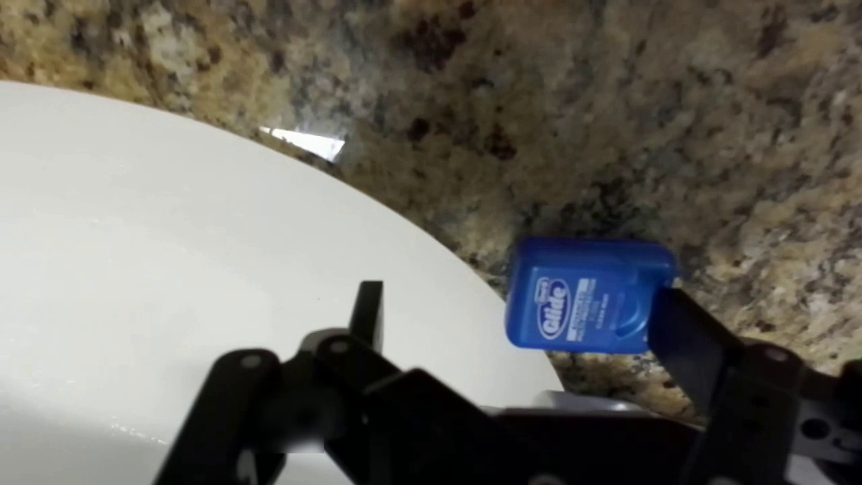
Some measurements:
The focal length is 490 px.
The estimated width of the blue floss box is five centimetres.
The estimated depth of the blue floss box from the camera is sixteen centimetres.
